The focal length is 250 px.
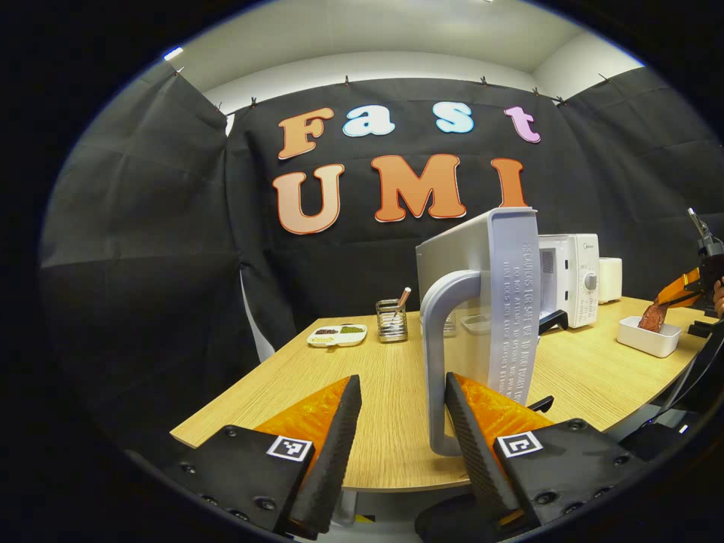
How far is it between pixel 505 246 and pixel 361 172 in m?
0.899

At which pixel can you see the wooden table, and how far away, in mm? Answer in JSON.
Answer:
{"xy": [380, 377], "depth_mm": 403}

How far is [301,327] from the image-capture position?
1.064m

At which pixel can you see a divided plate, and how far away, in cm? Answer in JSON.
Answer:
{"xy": [337, 334], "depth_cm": 67.2}

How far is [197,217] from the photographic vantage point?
76.2cm

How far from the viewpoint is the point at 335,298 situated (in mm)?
998

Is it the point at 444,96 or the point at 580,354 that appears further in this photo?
the point at 444,96

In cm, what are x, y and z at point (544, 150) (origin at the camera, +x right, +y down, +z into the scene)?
(86.7, -69.9, 79.1)

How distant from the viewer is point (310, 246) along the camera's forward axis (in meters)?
0.968

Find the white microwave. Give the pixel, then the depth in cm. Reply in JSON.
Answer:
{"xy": [576, 279], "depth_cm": 35.9}

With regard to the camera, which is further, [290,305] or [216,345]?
[290,305]

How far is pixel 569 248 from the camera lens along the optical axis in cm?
37.3

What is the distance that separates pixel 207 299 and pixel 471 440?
98.2 centimetres

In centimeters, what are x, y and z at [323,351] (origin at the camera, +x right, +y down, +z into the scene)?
(-10.4, 22.9, 58.2)

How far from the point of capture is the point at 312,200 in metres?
0.928

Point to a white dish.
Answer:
(648,337)

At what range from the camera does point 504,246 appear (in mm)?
108

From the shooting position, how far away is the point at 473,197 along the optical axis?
861 millimetres

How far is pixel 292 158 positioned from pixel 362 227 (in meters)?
0.471

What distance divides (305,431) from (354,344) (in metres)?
0.538

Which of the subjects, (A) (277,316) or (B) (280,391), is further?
(A) (277,316)

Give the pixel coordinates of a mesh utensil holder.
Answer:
[389,317]
